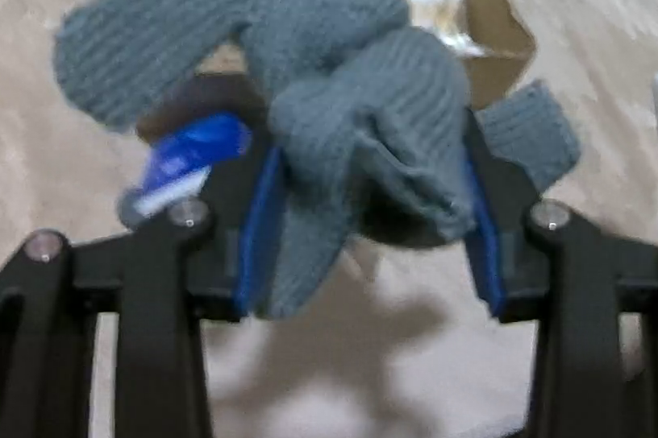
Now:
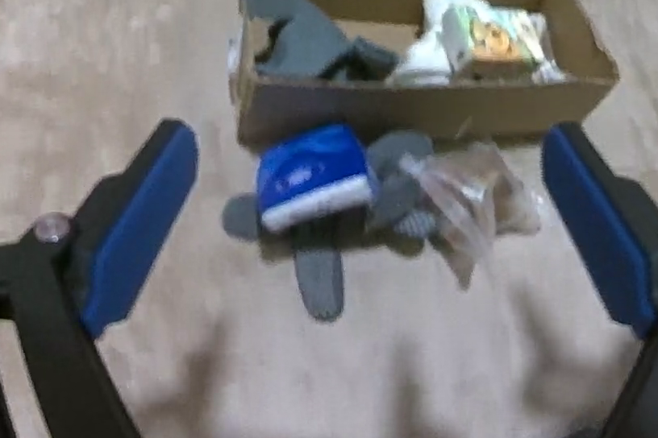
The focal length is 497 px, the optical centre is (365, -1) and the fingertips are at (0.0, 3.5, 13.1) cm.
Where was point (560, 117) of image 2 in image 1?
[476, 94]
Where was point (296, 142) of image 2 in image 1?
[183, 133]
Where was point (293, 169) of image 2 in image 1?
[170, 159]
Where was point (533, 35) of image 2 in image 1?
[445, 10]
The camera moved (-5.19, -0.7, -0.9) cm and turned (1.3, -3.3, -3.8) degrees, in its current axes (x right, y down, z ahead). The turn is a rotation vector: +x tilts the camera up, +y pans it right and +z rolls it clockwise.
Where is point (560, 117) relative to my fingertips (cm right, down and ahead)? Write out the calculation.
Same point in image 1: (476, 94)
Lens distortion: too large to triangulate
Estimated depth ≈ 33.2 cm
Right of the camera ≈ 14.1 cm
Down from the camera ≈ 8.6 cm
From the fingertips = (right, down, depth) − fingertips = (14.1, 8.6, 33.2) − (0.0, 3.5, 13.1) = (14.1, 5.1, 20.1) cm
If I closed now, would that point be between the fingertips? no
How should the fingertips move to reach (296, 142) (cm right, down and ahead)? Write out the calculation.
Same point in image 1: (183, 133)
Lens distortion: too large to triangulate
Estimated depth ≈ 26.2 cm
Right of the camera ≈ -3.8 cm
Down from the camera ≈ 7.8 cm
From the fingertips = (right, down, depth) − fingertips = (-3.8, 7.8, 26.2) − (0.0, 3.5, 13.1) = (-3.8, 4.3, 13.1) cm
If I closed now, would that point be between the fingertips? no
